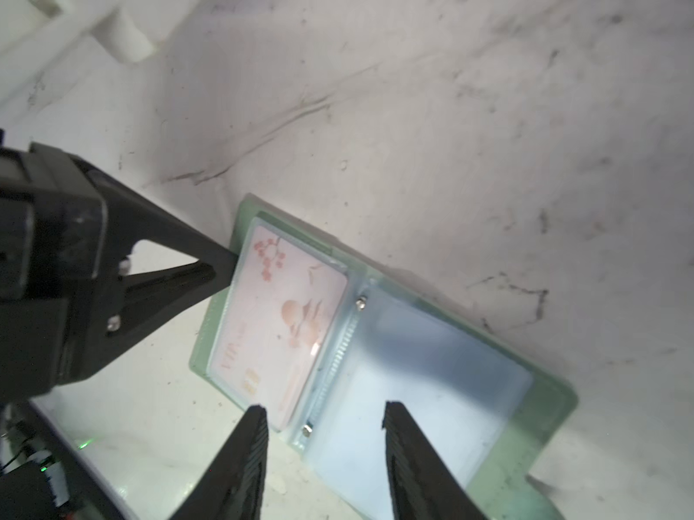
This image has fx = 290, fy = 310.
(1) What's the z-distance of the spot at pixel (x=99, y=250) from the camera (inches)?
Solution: 2.8 in from the camera.
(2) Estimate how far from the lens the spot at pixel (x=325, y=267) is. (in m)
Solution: Its depth is about 0.140 m.
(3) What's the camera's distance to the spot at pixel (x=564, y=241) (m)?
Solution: I'd estimate 0.106 m.
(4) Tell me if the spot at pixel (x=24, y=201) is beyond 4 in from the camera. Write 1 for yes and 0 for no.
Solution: 0
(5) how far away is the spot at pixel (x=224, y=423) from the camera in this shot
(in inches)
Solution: 7.0 in, roughly.
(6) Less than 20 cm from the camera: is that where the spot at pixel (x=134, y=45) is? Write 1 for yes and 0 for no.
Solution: 1
